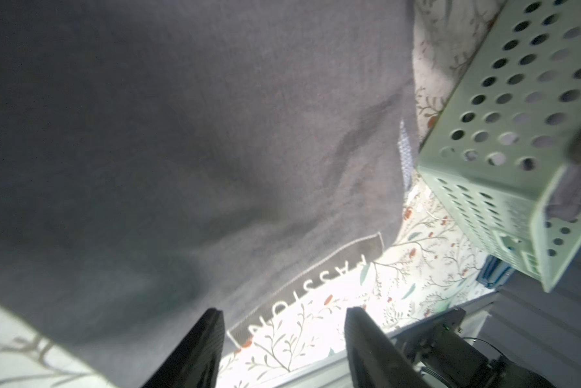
Seen from the wrist camera, the pale mint-green perforated plastic basket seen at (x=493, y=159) is offset from the fingertips by 0.136 m to the right.
Along where the gripper points, the separation between its tips and the pale mint-green perforated plastic basket is 0.072 m.
